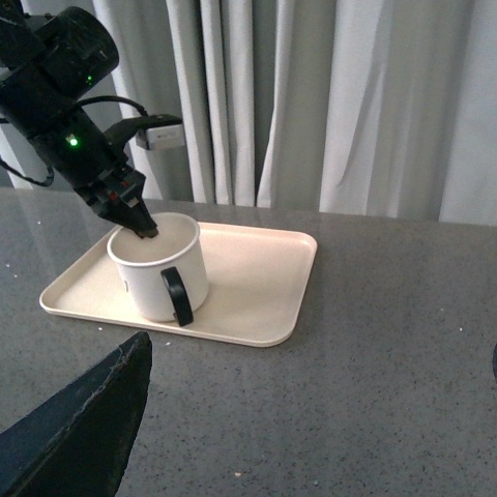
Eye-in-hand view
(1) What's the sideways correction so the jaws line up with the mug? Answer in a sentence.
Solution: Relative to the jaws, the side-to-side position of the mug is 13.4 centimeters to the left.
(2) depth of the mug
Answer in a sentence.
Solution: The distance from the camera to the mug is 40.1 centimeters.
